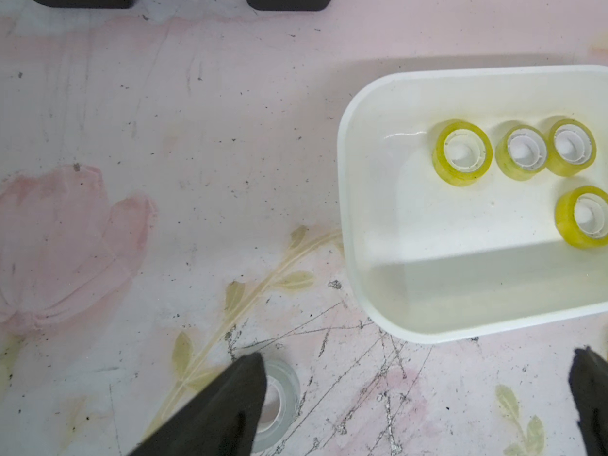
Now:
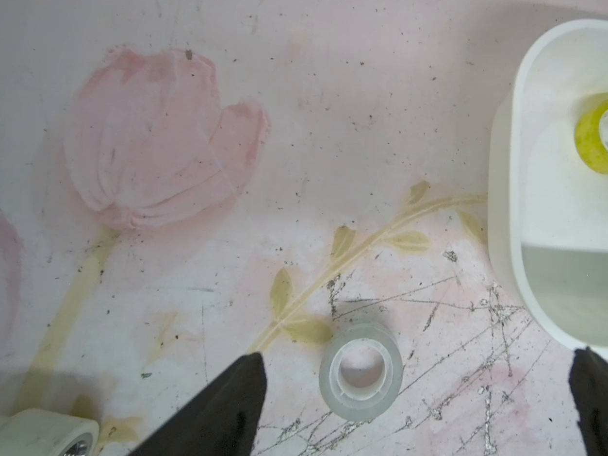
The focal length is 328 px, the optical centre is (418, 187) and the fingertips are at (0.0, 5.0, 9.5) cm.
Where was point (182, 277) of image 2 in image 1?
[88, 362]
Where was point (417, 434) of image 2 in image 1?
[325, 452]
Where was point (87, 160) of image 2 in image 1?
out of view
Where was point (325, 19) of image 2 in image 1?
[197, 111]
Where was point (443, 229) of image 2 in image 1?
[325, 263]
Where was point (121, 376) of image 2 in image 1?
out of view
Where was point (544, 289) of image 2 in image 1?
[421, 296]
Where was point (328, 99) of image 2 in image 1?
[207, 176]
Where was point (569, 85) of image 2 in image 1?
[416, 120]
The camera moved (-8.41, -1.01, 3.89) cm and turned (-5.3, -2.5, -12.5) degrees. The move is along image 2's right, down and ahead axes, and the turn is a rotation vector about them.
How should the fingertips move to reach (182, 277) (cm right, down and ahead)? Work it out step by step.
Match in image 1: (88, 362)
Lens distortion: small
Without the rotation = (88, 362) rotated by (5.3, 2.5, 12.5) degrees = (101, 252)
Disparity in x = 101 - 182 = -81 px
Pixels from centre = 101 - 418 = -317 px
Depth = (focal length · move right - pixels from centre · move ahead) / disparity = (328 · (-8.41) - (-317) · 3.89) / (-81) = (-2758.48 - (-1233.13)) / (-81) = -1525.35 / (-81) = 18.8 cm
Right of the camera ≈ -13.5 cm
Down from the camera ≈ 4.8 cm
From the fingertips = (right, down, depth) - fingertips = (-13.5, 4.8, 18.8) - (0.0, 5.0, 9.5) = (-13.5, -0.2, 9.3) cm
Between the fingers? no
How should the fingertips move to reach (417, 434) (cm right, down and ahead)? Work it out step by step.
Match in image 1: (325, 452)
Lens distortion: small
Without the rotation = (325, 452) rotated by (5.3, 2.5, 12.5) degrees = (298, 380)
Disparity in x = 298 - 417 = -119 px
Pixels from centre = 298 - 418 = -120 px
Depth = (focal length · move right - pixels from centre · move ahead) / disparity = (328 · (-8.41) - (-120) · 3.89) / (-119) = (-2758.48 - (-466.8)) / (-119) = -2291.68 / (-119) = 19.3 cm
Right of the camera ≈ -0.1 cm
Down from the camera ≈ 13.7 cm
From the fingertips = (right, down, depth) - fingertips = (-0.1, 13.7, 19.3) - (0.0, 5.0, 9.5) = (-0.1, 8.7, 9.8) cm
Between the fingers? no
